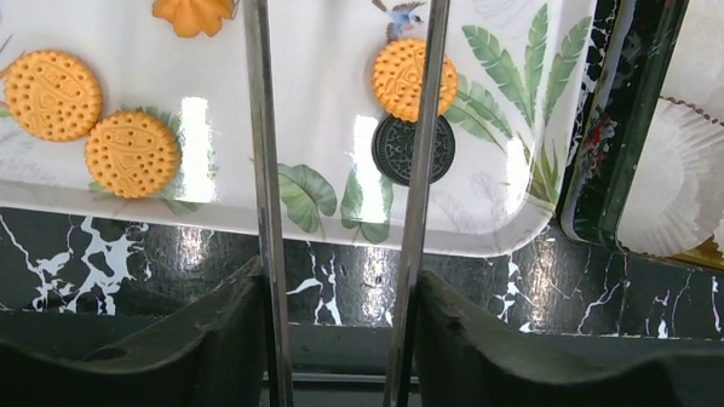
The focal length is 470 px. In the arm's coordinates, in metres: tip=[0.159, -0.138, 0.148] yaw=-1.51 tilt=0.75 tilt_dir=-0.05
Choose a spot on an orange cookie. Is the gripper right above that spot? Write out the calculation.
Orange cookie: pixel (52, 91)
Going straight down, the gripper lands at: (321, 216)
Gap right in the picture ≈ -0.142 m
Gap up in the picture ≈ 0.067 m
Picture right, in the arm's axes = (cos(yaw), sin(yaw)) = (cos(-1.51), sin(-1.51)) = (0.061, -0.998)
Picture up, in the arm's axes = (-sin(yaw), cos(yaw)) = (0.998, 0.061)
Move = gap right × picture right + gap up × picture up = -0.142 × (0.061, -0.998) + 0.067 × (0.998, 0.061) = (0.058, 0.146) m
Target = tip + move = (0.159, -0.138) + (0.058, 0.146) = (0.217, 0.008) m
Distance to move = √(0.058² + 0.146²) = 0.157 m
Lined up (within 0.02 m)? 0.157 ≥ 0.02, so no
